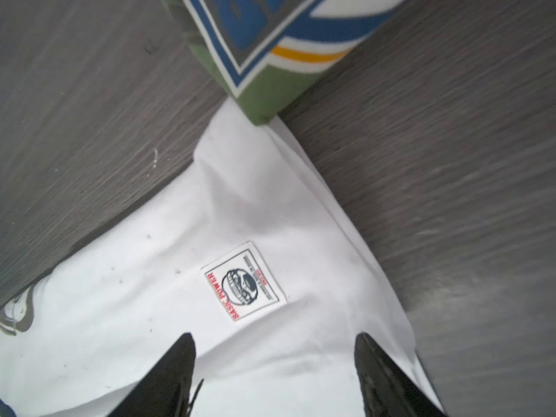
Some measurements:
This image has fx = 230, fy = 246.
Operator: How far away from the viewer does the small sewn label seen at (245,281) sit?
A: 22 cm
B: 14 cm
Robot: B: 14 cm
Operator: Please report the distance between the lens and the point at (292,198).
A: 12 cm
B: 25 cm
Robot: A: 12 cm
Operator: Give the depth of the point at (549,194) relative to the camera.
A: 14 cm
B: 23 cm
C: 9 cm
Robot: C: 9 cm
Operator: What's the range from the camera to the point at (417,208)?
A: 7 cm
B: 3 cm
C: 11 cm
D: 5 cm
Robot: C: 11 cm
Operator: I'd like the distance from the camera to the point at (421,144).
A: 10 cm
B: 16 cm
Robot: A: 10 cm
